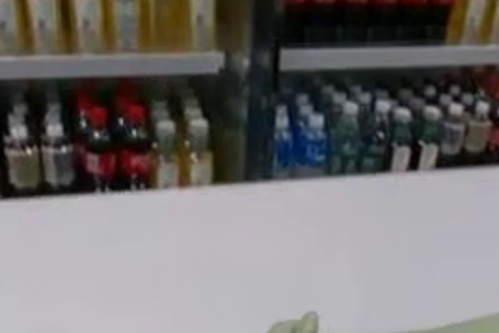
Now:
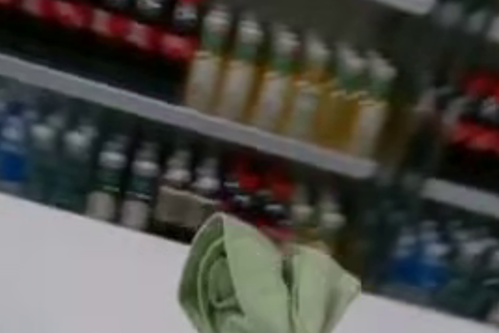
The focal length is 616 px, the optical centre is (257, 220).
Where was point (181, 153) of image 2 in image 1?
[18, 108]
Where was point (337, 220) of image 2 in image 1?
[204, 125]
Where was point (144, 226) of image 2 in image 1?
[4, 199]
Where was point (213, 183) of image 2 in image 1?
[59, 129]
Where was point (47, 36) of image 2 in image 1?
out of view
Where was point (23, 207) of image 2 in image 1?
out of view
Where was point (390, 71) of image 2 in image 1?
out of view
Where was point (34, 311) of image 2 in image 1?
out of view
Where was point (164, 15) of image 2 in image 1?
out of view
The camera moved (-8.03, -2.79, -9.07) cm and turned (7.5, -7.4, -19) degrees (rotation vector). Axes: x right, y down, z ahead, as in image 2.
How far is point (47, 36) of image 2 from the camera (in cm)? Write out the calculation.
In image 1: out of view, so can't triangulate
Estimated depth ≈ 122.7 cm
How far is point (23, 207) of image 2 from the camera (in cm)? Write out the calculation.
In image 1: out of view, so can't triangulate
Estimated depth ≈ 58.5 cm
